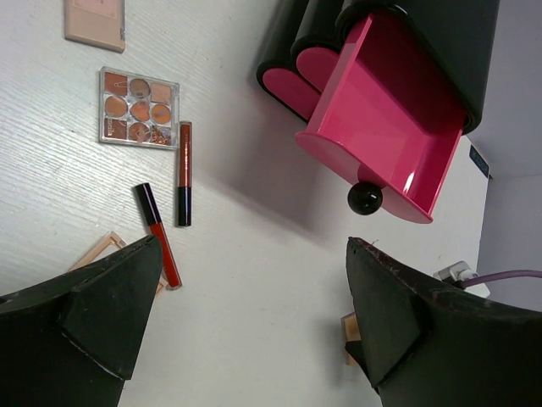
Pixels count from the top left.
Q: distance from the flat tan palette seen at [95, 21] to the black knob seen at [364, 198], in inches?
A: 10.9
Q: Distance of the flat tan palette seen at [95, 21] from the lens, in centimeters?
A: 28.2
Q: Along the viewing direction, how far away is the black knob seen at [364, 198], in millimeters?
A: 287
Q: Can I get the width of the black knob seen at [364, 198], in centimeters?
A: 3.1
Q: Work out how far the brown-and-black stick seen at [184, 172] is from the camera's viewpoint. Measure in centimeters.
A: 32.5
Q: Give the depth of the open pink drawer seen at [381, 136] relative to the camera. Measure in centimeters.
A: 32.8
